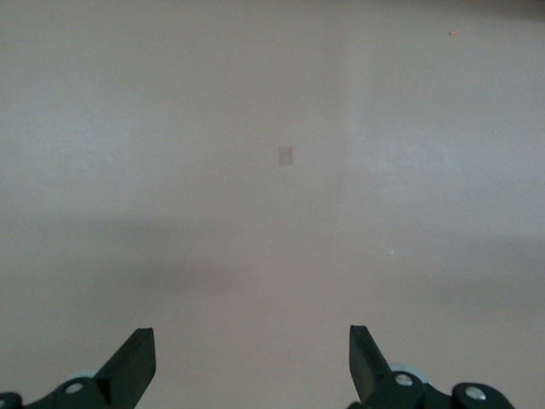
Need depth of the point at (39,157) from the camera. Roughly 21 in.
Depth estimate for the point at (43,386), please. Around 23 in.
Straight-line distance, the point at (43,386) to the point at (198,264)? Around 14 in.
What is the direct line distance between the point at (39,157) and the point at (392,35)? I get 24 in.
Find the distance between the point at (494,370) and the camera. 23 in from the camera.
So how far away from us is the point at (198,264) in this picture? The point at (198,264) sits about 22 in away.
